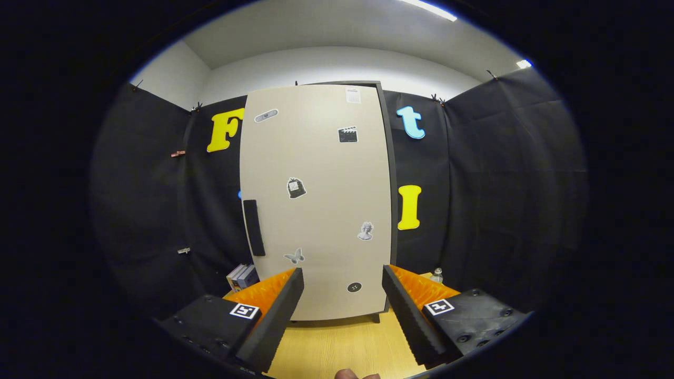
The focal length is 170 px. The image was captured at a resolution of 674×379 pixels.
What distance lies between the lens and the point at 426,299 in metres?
0.072

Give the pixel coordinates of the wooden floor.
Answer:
(337, 347)

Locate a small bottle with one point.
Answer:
(437, 275)
